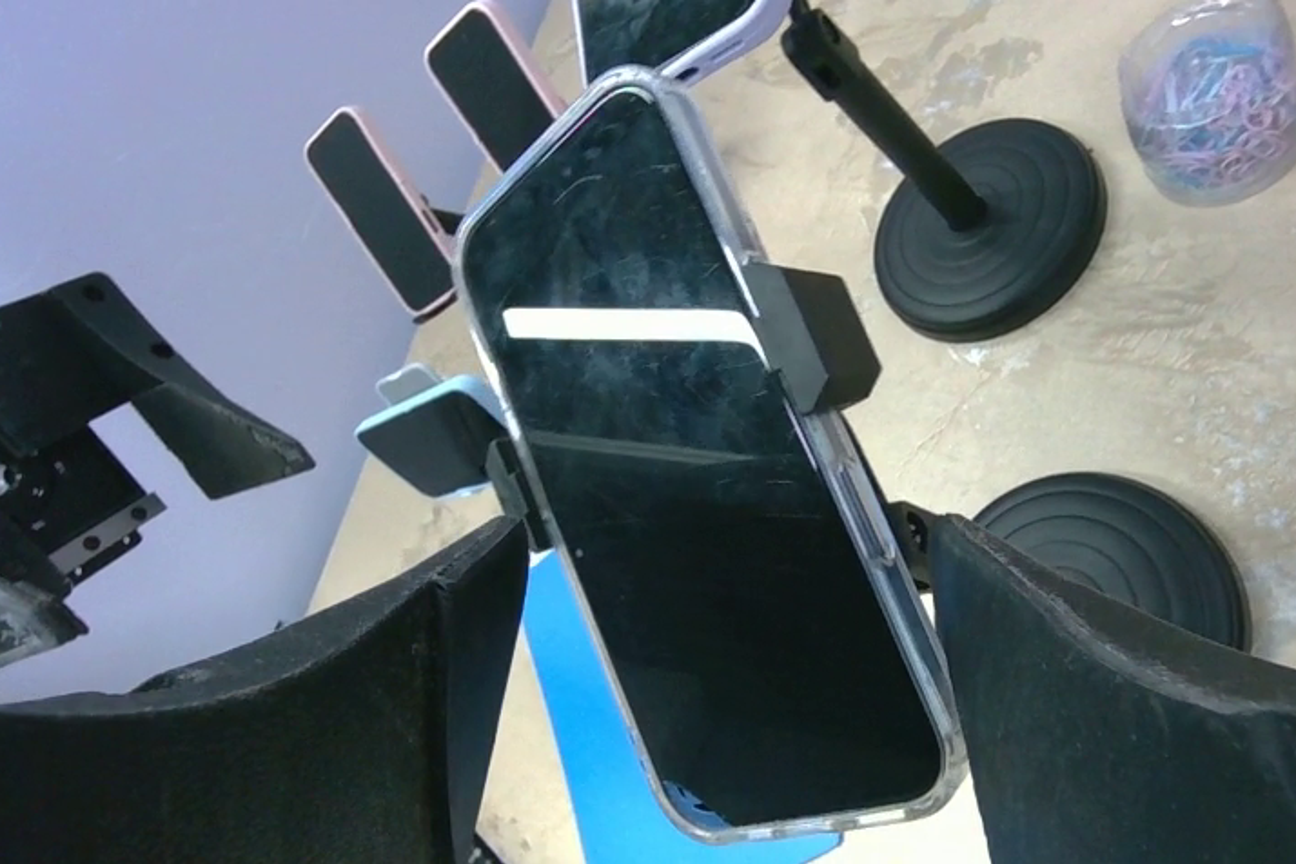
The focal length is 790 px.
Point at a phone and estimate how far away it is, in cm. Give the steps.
Position in the image: (756, 616)
Opposite edges: (554, 125), (841, 828)
Apparent span = sqrt((841 - 554)^2 + (828 - 125)^2) = 759 px
Physical span: about 14.7 cm
Distance = focal length * physical span / apparent span = 790 * 14.7 / 759 = 15.3 cm
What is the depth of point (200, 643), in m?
0.738
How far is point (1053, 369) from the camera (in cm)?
34.0
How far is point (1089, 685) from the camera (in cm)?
8.4
